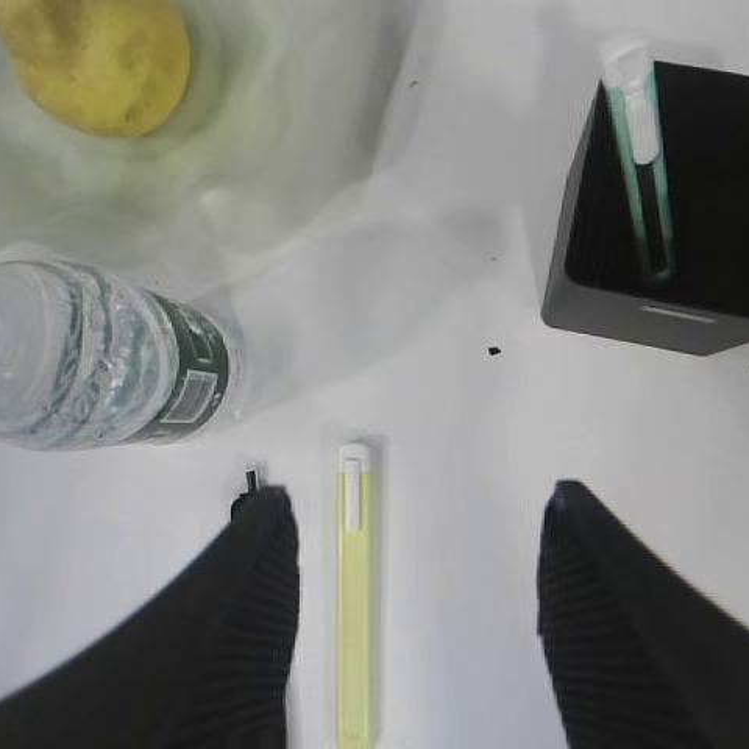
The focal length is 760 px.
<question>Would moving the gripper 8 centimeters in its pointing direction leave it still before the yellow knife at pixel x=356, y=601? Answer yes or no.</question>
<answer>Yes</answer>
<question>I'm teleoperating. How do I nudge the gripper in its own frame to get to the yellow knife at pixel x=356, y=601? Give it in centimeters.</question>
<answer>left: 2.2, down: 16.0 and forward: 15.3</answer>
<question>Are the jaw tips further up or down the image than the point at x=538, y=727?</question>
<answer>Up</answer>
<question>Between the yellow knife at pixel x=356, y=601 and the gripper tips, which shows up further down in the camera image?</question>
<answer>The yellow knife at pixel x=356, y=601</answer>
